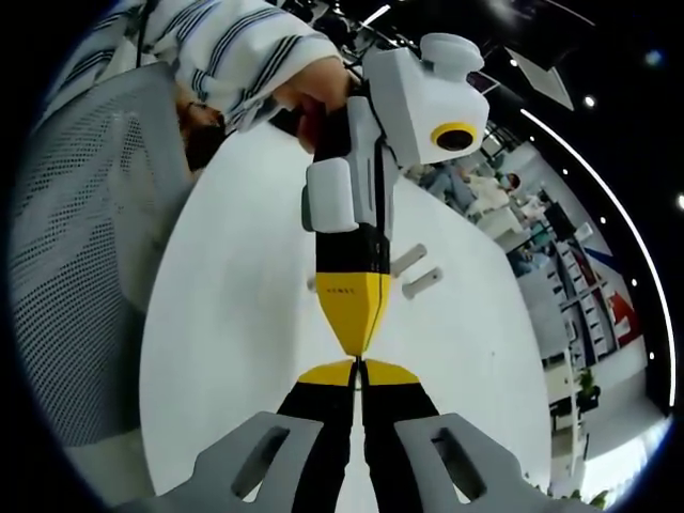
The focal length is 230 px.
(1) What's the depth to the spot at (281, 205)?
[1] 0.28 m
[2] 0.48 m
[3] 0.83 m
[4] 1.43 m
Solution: [1] 0.28 m
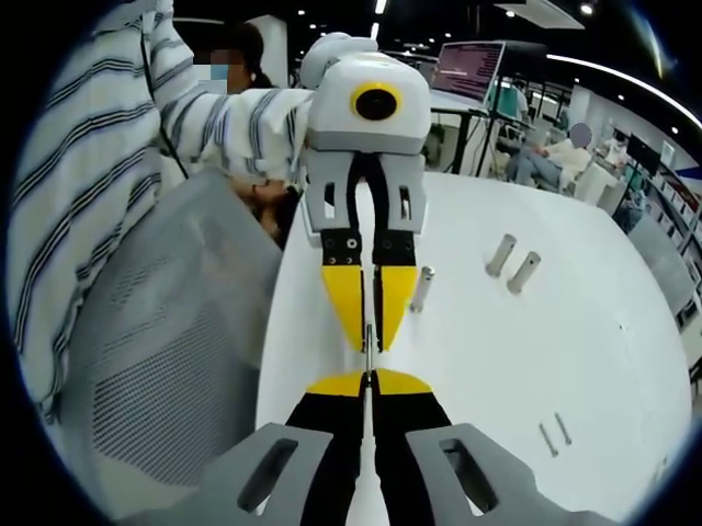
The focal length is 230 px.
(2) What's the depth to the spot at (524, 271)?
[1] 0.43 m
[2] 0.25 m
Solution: [2] 0.25 m
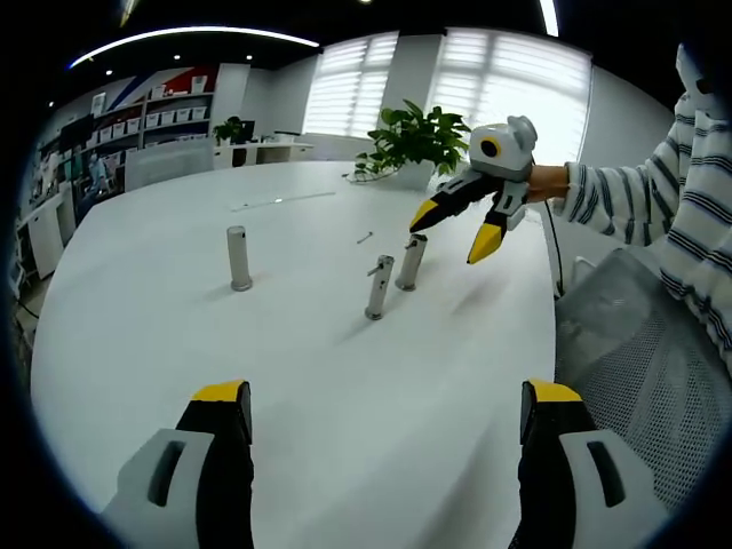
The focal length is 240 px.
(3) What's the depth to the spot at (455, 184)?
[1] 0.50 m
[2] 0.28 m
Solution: [2] 0.28 m
